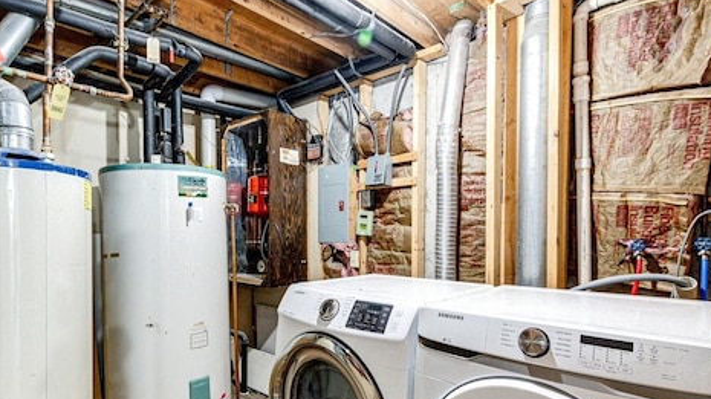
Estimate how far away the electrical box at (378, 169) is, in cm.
257.0
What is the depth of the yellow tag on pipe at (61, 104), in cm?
159.2
